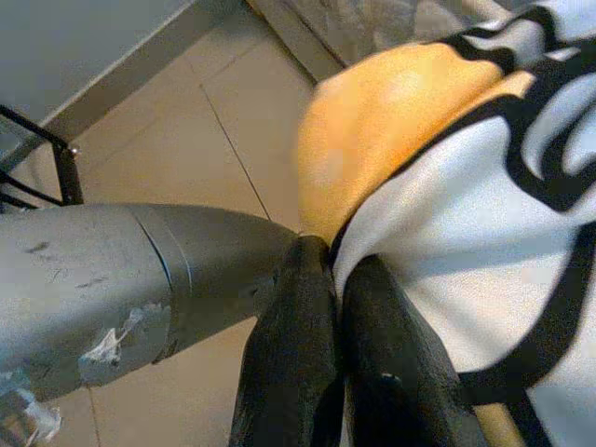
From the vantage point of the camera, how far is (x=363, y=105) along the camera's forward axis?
3.54 inches

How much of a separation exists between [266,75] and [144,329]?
0.863 m

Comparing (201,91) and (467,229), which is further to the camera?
(201,91)

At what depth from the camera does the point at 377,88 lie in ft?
0.293

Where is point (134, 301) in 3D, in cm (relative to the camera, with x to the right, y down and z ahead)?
(-7.6, 3.8, 17.5)

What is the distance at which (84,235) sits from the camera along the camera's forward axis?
17.6cm

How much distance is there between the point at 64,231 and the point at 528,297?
7.19 inches

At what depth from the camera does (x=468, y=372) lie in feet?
0.261

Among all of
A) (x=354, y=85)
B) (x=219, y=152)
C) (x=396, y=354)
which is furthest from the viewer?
(x=219, y=152)

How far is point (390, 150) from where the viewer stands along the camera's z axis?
81 mm

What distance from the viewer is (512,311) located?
0.080 m

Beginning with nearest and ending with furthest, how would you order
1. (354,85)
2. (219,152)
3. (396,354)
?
(396,354), (354,85), (219,152)

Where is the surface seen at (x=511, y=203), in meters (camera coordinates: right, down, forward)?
(0.044, -0.003, 0.078)

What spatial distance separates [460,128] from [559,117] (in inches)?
0.84

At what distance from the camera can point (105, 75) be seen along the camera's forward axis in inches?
42.30

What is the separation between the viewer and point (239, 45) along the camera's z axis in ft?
3.399

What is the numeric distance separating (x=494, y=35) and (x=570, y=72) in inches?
0.77

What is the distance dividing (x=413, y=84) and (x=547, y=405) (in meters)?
0.070

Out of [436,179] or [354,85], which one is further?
[354,85]

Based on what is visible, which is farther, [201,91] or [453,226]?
[201,91]

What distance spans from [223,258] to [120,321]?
7.0cm

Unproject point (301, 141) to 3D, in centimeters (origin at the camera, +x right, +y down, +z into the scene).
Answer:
(0.1, -2.1, 10.1)

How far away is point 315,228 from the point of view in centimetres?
9.3
